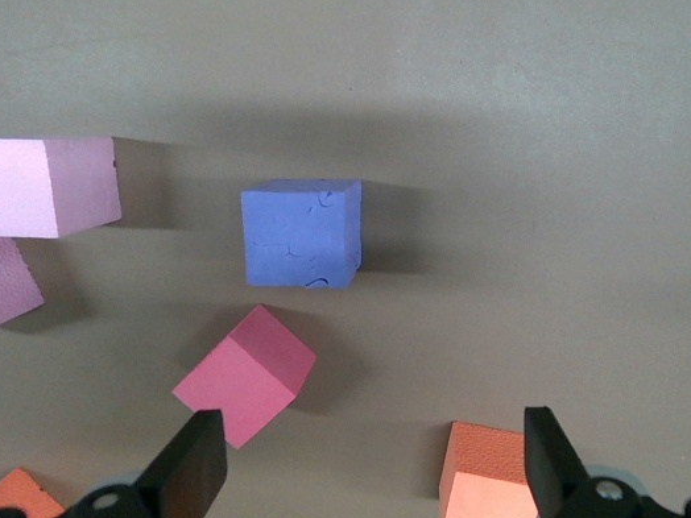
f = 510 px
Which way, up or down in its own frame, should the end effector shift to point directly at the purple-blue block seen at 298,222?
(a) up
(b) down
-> a
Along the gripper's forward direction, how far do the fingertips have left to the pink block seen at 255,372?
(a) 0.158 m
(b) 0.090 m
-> a
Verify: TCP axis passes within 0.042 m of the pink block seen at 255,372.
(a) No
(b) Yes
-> a
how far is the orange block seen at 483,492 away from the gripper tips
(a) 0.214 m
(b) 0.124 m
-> a
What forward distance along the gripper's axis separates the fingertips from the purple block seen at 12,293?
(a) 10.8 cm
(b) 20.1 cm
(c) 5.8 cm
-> b
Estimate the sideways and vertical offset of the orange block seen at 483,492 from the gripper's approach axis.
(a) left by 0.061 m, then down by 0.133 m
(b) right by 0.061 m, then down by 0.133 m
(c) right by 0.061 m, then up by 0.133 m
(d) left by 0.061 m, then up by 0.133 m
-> b
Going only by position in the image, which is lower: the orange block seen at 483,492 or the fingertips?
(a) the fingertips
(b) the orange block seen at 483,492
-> b
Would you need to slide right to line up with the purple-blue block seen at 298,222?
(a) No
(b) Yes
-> a
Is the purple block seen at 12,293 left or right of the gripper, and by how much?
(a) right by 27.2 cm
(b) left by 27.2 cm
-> b
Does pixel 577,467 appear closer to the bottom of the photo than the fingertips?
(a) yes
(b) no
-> a
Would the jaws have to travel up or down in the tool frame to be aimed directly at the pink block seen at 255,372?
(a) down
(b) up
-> a
